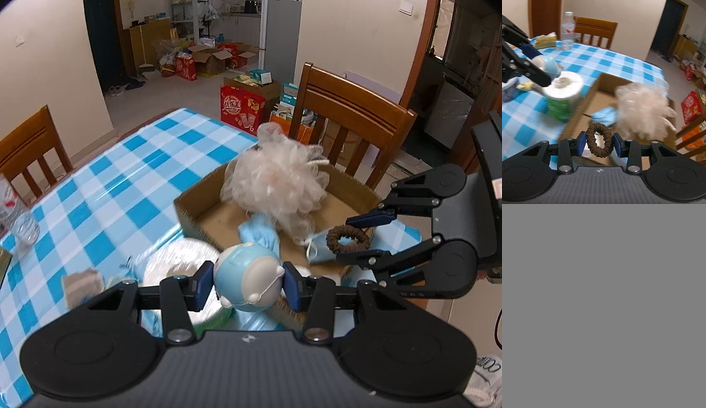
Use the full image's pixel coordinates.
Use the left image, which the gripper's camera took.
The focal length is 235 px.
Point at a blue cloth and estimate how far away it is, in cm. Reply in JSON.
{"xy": [261, 234], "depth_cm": 34.2}
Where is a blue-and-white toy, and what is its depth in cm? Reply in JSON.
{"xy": [249, 276], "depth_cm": 12.5}
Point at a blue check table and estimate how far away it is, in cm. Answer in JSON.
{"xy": [94, 201], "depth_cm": 42.9}
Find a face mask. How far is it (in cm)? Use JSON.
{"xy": [317, 251], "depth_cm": 32.1}
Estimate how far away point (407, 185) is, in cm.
19.3
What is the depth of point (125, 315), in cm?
6.9
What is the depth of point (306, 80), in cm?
67.2
